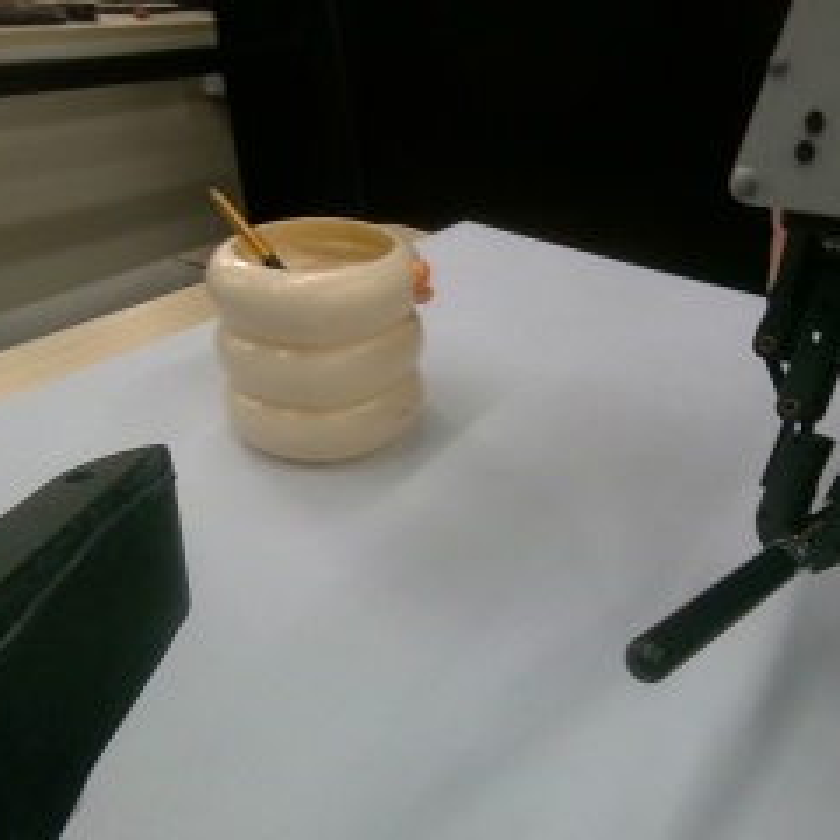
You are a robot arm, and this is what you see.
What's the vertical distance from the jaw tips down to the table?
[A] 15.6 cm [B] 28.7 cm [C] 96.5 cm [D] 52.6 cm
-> [A]
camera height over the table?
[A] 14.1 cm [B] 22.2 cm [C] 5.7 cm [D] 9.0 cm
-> [B]
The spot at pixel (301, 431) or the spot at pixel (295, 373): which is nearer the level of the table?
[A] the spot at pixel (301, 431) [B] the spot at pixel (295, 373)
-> [A]
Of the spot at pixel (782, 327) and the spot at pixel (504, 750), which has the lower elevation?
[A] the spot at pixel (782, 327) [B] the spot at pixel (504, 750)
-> [B]
